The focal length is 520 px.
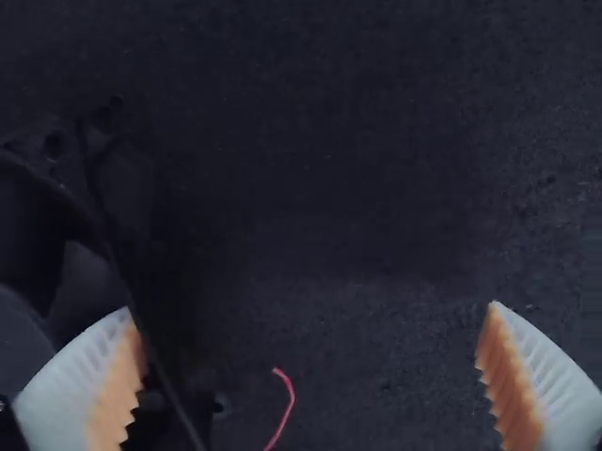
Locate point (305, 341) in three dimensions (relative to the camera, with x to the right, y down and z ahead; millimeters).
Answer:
(-1, 27, 131)

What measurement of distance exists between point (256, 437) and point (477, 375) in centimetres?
6.8

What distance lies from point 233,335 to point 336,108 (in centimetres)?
6.3

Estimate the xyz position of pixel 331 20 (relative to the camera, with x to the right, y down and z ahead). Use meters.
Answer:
(0.005, -0.046, 0.100)

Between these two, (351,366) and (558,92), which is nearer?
(558,92)

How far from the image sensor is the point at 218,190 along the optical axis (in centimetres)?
11.5

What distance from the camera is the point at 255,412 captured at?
141 mm

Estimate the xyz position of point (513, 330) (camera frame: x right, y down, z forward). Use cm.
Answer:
(4.9, 2.2, 11.4)

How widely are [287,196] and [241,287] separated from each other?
0.026 meters

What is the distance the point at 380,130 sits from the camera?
11.0 centimetres

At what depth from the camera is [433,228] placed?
119 mm

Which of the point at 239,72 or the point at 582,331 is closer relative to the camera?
the point at 239,72

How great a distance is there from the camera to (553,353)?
0.103 metres

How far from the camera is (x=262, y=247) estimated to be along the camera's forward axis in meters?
0.121

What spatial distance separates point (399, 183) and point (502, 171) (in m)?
0.026

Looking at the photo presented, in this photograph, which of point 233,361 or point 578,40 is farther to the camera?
point 233,361

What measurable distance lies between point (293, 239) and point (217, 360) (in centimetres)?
4.1

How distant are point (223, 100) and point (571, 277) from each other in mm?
101

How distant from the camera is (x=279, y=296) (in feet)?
0.413

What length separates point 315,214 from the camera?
118 millimetres

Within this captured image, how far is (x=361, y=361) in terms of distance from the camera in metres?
0.134
